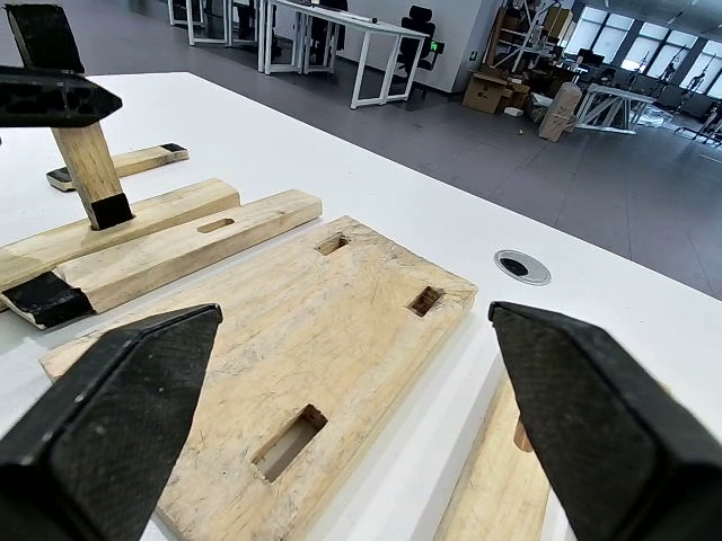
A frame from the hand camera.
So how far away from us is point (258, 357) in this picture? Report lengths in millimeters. 183 millimeters.
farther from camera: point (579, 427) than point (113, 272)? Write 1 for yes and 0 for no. 0
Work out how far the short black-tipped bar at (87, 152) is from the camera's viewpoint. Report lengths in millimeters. 214 millimeters.
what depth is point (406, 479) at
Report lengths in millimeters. 176 millimeters.
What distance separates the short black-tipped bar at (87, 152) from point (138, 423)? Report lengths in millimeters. 227 millimeters.
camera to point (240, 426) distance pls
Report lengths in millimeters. 154 millimeters.
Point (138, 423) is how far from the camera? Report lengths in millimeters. 65 millimeters.
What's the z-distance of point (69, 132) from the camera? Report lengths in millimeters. 201 millimeters.
